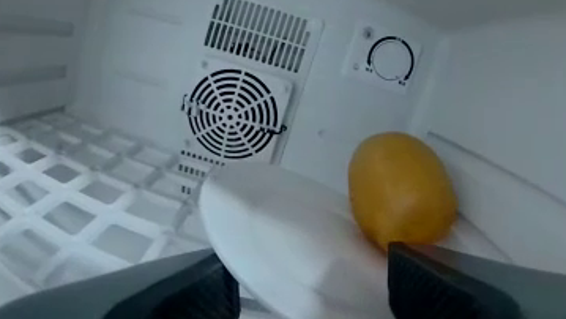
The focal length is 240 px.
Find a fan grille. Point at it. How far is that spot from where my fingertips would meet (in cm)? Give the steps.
Where the fingertips would meet: at (330, 239), depth ≈ 11.0 cm
Fan grille: at (232, 106), depth ≈ 18.8 cm
Ahead = object depth − fingertip depth = 18.8 − 11.0 = 7.8 cm
Right of the fingertips ≈ -7.5 cm
Down from the fingertips ≈ -7.2 cm
Distance = √(ahead² + right² + down²) = √(7.8² + (-7.5)² + (-7.2)²) = 13.0 cm
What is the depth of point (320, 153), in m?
0.21
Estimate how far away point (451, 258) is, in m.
0.07
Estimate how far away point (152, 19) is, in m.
0.17
